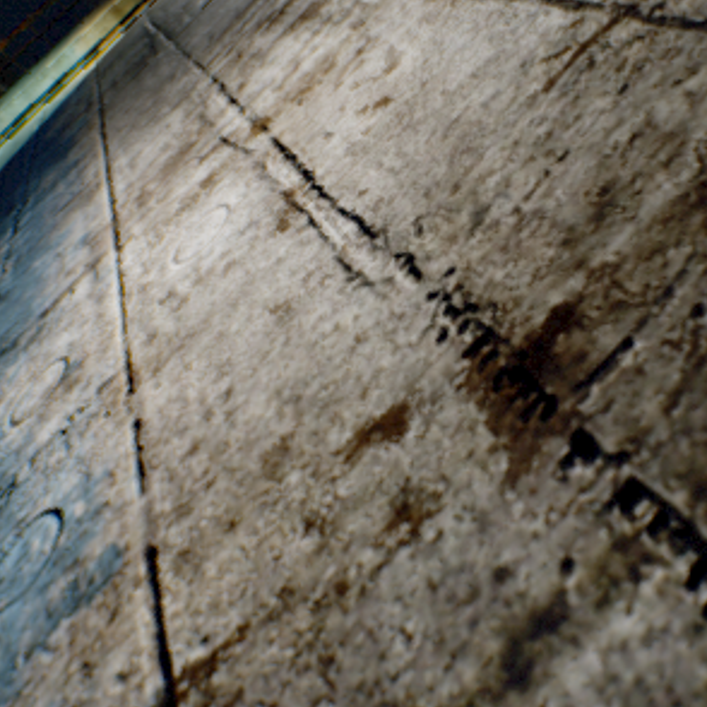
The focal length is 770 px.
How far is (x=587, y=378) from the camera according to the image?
0.49 meters

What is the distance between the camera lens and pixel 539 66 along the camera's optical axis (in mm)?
757

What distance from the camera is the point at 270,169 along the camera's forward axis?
1.16 m

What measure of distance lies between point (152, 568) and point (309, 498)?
7.1 inches

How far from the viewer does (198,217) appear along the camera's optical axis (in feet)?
4.08

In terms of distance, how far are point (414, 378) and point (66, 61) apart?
19.2 feet

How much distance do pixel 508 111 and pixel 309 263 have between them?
28 centimetres

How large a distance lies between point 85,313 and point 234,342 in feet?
1.74

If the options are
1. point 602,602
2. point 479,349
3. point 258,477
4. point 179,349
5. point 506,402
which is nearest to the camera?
point 602,602

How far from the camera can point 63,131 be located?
2920 mm

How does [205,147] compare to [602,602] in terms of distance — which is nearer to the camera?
[602,602]

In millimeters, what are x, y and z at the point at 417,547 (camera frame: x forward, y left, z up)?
(524, -46, -120)

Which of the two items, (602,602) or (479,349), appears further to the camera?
(479,349)

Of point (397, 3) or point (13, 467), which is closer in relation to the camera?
point (13, 467)

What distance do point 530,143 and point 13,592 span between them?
688 millimetres

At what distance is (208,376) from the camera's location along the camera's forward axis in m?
0.88

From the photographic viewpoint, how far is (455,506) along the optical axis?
519 millimetres

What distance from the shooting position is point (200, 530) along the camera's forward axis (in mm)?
715

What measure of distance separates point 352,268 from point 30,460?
0.54 metres

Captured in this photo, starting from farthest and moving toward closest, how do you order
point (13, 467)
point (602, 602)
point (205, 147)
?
point (205, 147) > point (13, 467) > point (602, 602)

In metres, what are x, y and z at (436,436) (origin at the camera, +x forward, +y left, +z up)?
(0.57, -0.06, -0.06)

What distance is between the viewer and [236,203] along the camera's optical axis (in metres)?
1.16

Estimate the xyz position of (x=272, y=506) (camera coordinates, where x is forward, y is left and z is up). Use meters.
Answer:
(0.66, 0.06, -0.12)
